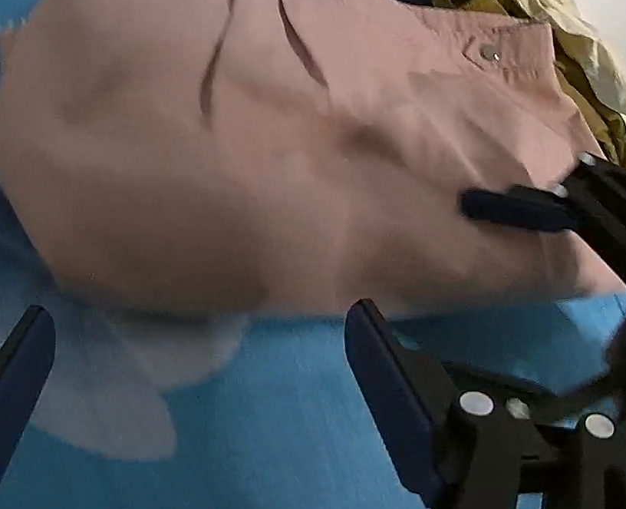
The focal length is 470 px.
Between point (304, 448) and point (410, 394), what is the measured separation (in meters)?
0.08

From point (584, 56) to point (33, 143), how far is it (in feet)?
1.67

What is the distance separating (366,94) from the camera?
0.784 feet

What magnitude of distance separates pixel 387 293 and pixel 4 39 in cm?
21.3

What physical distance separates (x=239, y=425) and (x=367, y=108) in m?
0.16

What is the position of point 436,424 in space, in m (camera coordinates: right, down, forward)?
(0.024, 0.031, 0.081)

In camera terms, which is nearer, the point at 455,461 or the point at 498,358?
the point at 455,461

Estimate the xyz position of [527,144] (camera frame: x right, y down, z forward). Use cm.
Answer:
(13.6, -6.1, 26.6)

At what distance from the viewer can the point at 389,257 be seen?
0.604 feet

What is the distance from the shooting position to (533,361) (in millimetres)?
242

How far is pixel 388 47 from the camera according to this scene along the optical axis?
0.966 ft

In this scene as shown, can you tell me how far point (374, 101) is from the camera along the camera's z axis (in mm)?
241

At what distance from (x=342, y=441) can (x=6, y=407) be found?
0.12 metres

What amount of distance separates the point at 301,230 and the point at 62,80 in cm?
10.4

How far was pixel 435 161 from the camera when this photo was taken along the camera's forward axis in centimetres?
22.0

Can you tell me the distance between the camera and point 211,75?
0.613 ft

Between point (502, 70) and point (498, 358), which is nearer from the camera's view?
point (498, 358)

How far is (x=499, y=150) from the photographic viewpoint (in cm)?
25.2

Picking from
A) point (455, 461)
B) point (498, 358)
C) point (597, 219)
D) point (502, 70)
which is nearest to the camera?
point (455, 461)

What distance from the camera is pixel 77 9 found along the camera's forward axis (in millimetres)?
158

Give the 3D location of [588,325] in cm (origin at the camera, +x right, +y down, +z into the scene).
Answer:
(20.0, 5.6, 29.4)

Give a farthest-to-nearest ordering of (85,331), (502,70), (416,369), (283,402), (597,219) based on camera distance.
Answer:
(502,70) > (597,219) > (283,402) > (85,331) > (416,369)

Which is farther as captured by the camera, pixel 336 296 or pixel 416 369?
pixel 336 296
